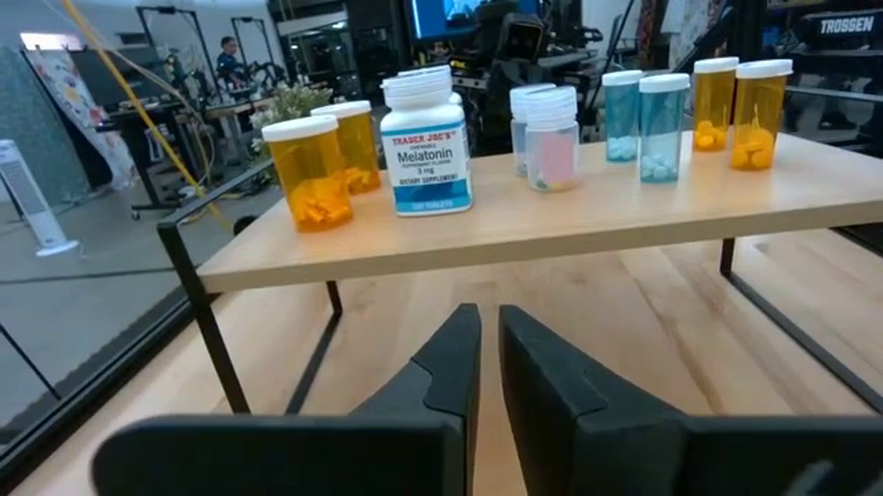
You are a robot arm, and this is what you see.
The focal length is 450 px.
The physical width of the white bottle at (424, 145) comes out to 4.8 centimetres.
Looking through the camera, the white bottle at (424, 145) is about 26.1 centimetres away.
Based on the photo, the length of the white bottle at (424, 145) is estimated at 8.3 centimetres.
